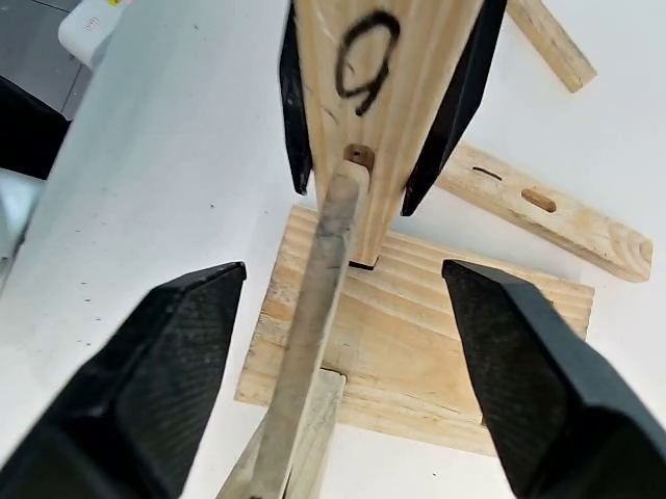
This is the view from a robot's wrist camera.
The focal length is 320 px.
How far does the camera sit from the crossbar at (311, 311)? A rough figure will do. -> 7 centimetres.
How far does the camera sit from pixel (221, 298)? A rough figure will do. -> 8 centimetres.
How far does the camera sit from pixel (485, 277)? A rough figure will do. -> 8 centimetres.
